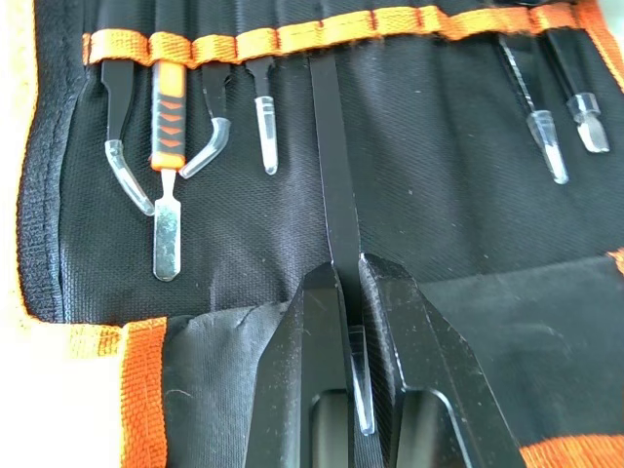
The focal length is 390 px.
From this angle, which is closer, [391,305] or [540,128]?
[391,305]

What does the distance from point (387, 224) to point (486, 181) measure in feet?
0.118

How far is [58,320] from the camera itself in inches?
3.88

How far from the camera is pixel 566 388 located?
102 millimetres

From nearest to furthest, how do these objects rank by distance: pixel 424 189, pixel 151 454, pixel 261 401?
pixel 261 401
pixel 151 454
pixel 424 189

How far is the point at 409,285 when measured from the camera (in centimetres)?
7.6

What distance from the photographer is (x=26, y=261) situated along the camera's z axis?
10.0 cm

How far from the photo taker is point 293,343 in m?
0.066

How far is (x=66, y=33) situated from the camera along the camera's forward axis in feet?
0.395

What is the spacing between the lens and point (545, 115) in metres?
0.127

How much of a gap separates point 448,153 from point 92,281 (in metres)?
0.109

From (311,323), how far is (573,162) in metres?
0.108

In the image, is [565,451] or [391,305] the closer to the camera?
[391,305]

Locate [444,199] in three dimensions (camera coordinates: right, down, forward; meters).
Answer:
(0.040, -0.010, 0.116)

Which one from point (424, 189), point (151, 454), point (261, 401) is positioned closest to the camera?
point (261, 401)

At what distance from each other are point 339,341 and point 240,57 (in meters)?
0.101

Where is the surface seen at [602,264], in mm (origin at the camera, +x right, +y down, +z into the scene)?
(84, 10, 110)

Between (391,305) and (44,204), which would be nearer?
(391,305)

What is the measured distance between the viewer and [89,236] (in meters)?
0.103

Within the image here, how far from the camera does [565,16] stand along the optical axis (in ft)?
0.455

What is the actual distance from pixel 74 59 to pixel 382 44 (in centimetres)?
10.0

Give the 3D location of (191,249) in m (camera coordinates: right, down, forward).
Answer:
(-0.034, 0.005, 0.108)

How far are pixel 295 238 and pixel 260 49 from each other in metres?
0.065
